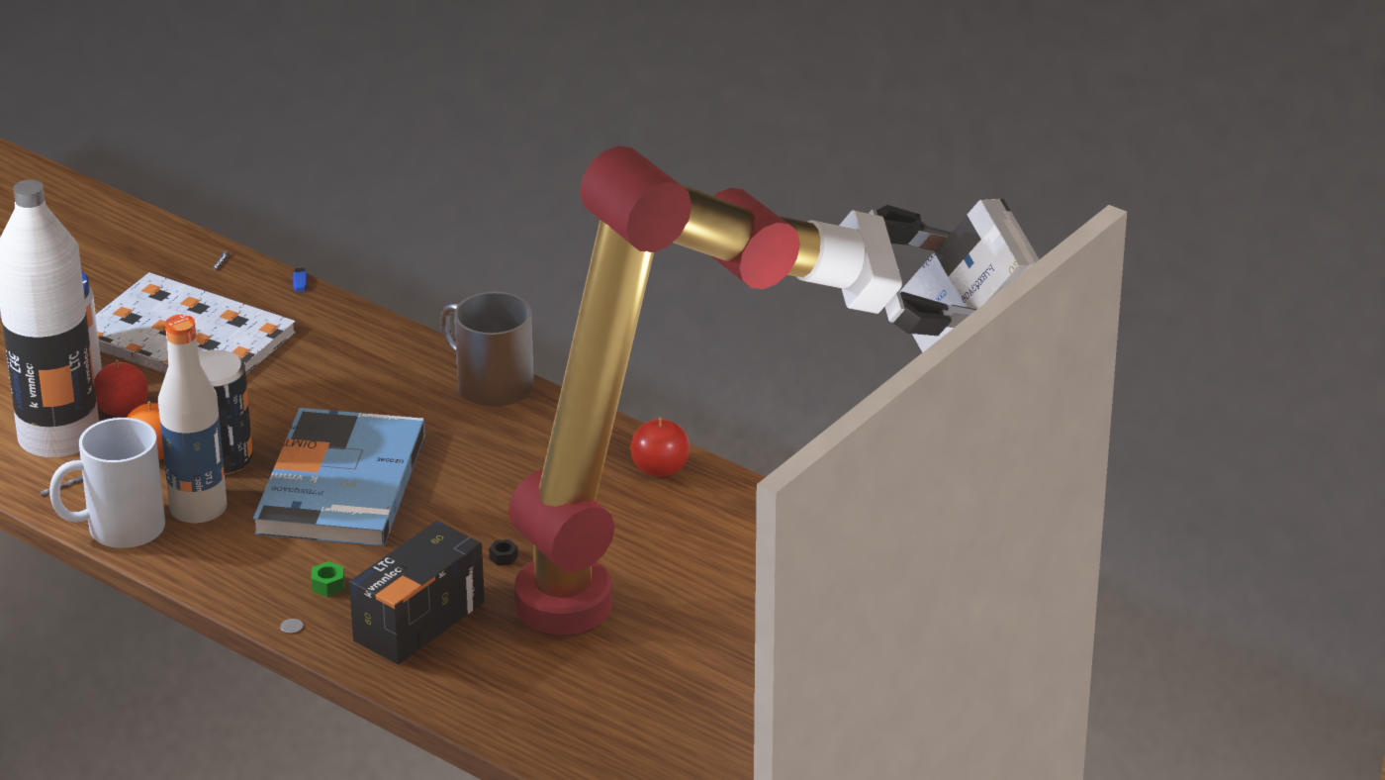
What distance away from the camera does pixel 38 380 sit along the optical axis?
3842 mm

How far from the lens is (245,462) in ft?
12.71

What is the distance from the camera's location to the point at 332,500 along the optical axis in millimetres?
3799

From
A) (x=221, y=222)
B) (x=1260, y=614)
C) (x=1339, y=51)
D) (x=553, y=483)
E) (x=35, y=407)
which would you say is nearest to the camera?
(x=553, y=483)

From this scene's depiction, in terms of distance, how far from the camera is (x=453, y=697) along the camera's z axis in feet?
11.71

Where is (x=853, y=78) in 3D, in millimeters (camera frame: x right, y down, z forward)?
(273, -529, 6216)

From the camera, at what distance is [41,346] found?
3.82 metres

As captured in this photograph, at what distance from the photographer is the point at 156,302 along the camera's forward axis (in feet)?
13.51

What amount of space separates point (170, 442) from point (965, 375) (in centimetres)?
92.9

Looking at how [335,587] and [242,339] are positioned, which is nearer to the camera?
[335,587]

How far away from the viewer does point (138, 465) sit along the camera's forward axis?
3718mm

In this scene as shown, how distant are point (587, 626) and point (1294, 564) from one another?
173.8cm

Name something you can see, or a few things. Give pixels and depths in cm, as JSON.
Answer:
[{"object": "mug", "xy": [492, 347], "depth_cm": 393.0}, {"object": "book", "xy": [339, 477], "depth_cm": 383.1}]

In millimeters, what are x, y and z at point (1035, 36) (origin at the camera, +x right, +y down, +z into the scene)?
(594, -613, 6335)

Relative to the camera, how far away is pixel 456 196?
5907 mm

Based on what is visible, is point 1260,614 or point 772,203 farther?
point 772,203

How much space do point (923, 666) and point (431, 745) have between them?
19.56 inches

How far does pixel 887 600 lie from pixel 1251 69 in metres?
3.15
